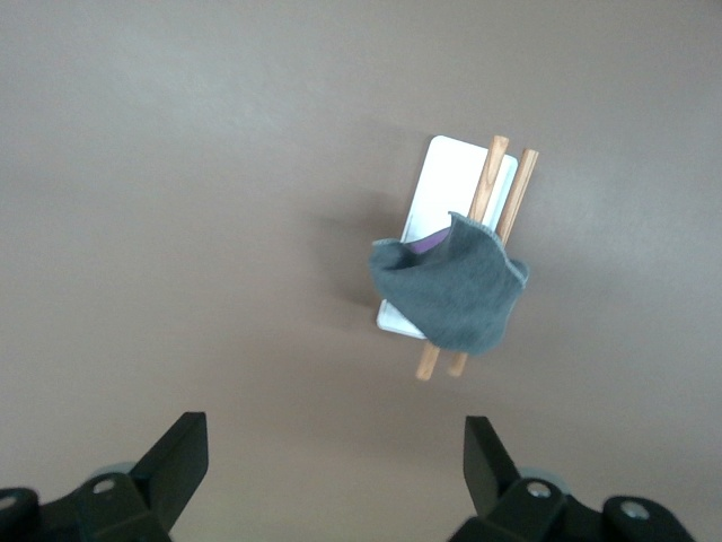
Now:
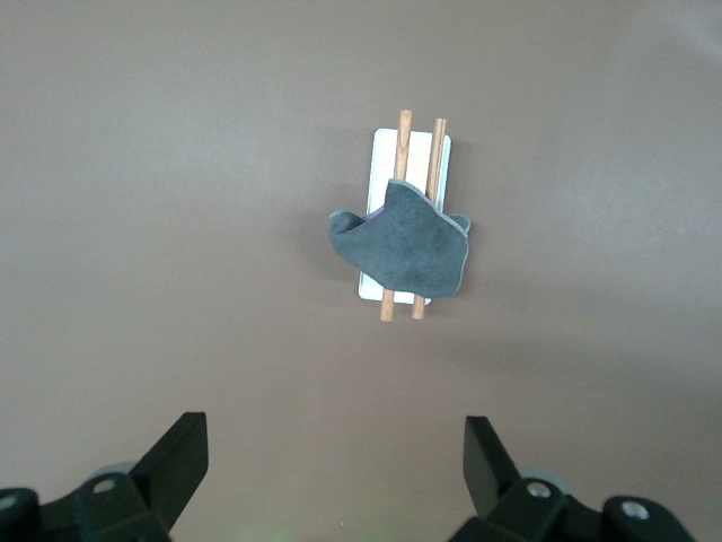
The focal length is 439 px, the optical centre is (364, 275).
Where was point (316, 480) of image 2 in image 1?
[294, 511]
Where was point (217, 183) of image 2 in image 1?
[224, 164]
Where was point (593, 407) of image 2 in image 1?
[597, 464]
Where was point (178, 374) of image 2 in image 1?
[146, 384]
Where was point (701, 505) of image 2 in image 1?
out of view
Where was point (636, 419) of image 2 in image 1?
[634, 479]
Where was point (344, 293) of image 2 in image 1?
[361, 317]
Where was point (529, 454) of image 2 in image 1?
hidden
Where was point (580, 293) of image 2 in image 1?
[612, 350]
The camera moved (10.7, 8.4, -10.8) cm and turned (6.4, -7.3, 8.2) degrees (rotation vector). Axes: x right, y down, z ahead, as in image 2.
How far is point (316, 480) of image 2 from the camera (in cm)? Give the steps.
Match in image 1: (294, 511)
Lens distortion: small
With the camera's turn undone = (294, 511) rotated by (-6.4, 7.3, -8.2) degrees = (387, 580)
Parallax in y = 580 - 480 = 100 px
Pixels from centre = 580 - 275 = 305 px
Depth = (focal length * move down - pixels from centre * move ahead) / parallax = (439 * 8.4 - 305 * (-10.8)) / 100 = (3687.6 - (-3294)) / 100 = 6981.6 / 100 = 69.8 cm
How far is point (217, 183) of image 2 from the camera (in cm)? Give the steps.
Match in image 1: (224, 164)
Lens distortion: small
With the camera's turn undone = (224, 164) rotated by (-6.4, 7.3, -8.2) degrees = (275, 234)
Parallax in x = 275 - 217 = 58 px
Pixels from centre = 275 - 364 = -89 px
Depth = (focal length * move right - pixels from centre * move ahead) / parallax = (439 * 10.7 - (-89) * (-10.8)) / 58 = (4697.3 - 961.2) / 58 = 3736.1 / 58 = 64.4 cm
